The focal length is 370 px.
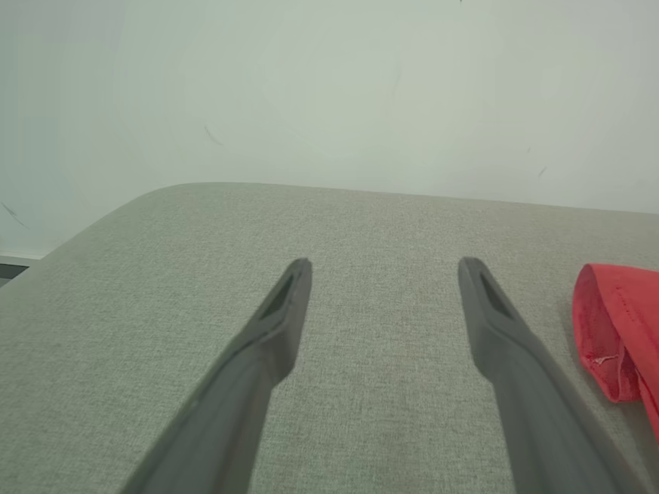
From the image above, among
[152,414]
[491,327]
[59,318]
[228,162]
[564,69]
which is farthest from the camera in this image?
[228,162]

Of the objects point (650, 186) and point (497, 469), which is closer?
point (497, 469)

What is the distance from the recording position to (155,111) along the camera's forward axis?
686 mm

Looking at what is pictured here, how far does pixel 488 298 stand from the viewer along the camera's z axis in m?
0.086

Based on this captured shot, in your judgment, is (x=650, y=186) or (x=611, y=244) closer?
(x=611, y=244)

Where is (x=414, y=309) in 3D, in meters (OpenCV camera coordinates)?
(0.065, 0.048, 0.272)

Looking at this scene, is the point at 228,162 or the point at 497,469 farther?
the point at 228,162

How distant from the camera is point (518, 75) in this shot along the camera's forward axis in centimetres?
55.4

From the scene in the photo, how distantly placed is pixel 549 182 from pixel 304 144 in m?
0.446

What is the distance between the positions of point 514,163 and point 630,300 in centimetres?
46.2

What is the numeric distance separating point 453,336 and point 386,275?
8.3 cm

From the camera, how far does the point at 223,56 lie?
2.050 ft

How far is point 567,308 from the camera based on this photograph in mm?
263

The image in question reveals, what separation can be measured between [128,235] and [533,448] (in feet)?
1.400

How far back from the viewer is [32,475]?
193mm

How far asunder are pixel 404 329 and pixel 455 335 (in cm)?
3.6

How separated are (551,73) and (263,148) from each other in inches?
19.59

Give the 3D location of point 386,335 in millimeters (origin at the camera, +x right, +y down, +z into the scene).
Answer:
(41, 62, 252)

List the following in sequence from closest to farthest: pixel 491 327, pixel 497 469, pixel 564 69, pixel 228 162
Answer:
pixel 491 327 → pixel 497 469 → pixel 564 69 → pixel 228 162

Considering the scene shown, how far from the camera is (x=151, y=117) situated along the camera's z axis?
0.693 m

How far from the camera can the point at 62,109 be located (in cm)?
71.6

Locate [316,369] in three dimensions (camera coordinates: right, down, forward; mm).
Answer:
(-7, 78, 235)

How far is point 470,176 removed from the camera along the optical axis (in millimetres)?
642
